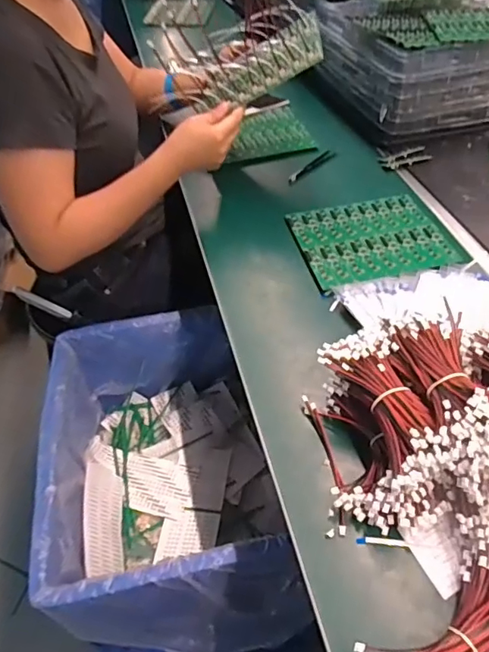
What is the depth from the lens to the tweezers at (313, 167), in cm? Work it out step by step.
Edge pixels: (287, 181), (333, 151)
True size parallel to the image plane ≈ 9.0 cm
Apparent size = √((333 - 287)² + (181 - 151)²) = 55 px
Focal length ≈ 520 px
Depth = focal length × true size / apparent size = 520 × 9.0 / 55 = 85.1 cm
